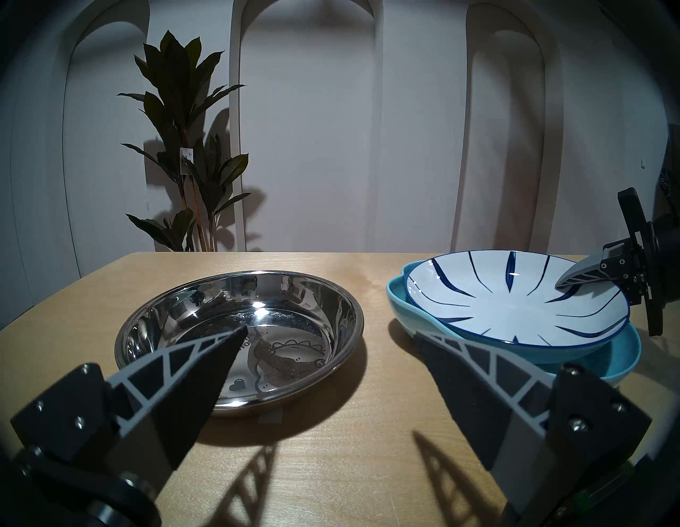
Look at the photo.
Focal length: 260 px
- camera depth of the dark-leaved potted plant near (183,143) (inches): 44.4
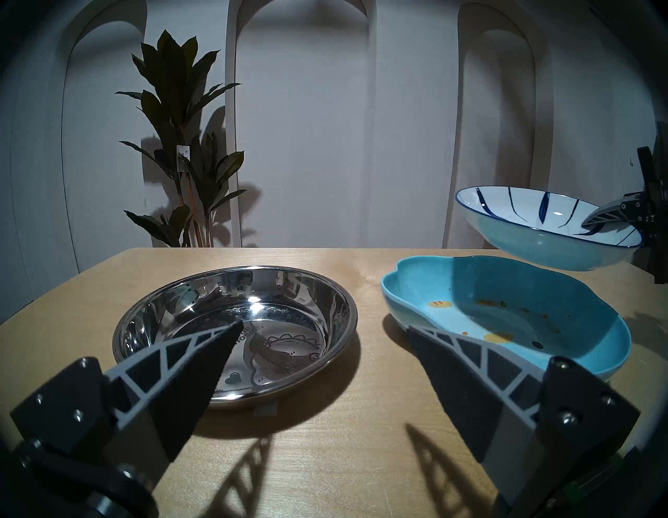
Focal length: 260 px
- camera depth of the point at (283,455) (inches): 5.2
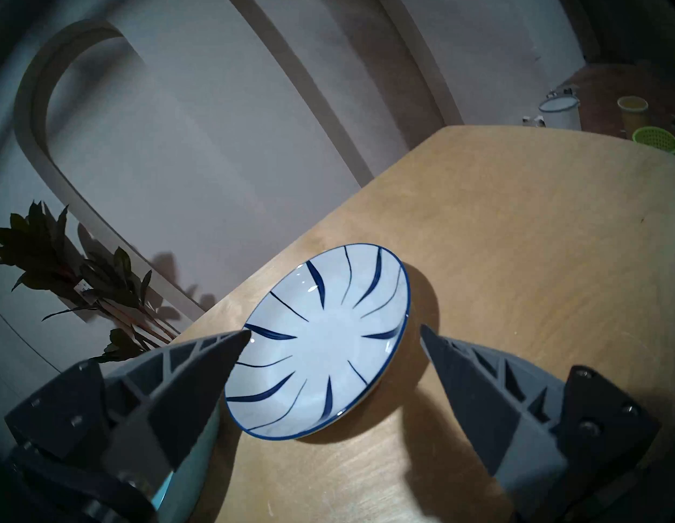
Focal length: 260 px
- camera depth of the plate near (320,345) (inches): 10.1
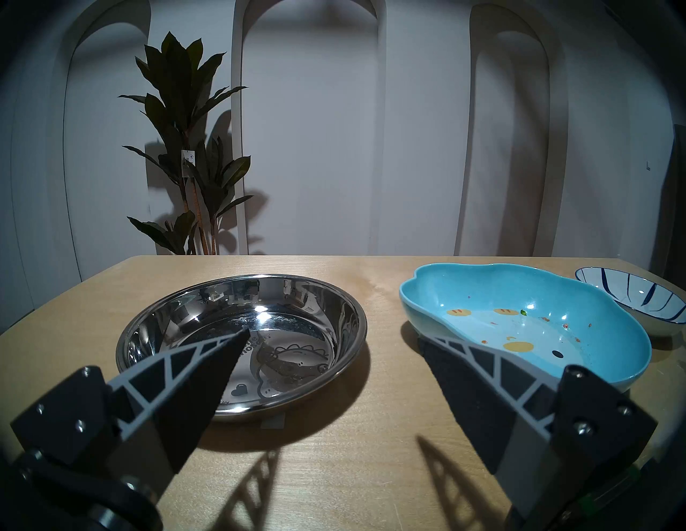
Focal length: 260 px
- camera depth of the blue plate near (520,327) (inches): 10.2
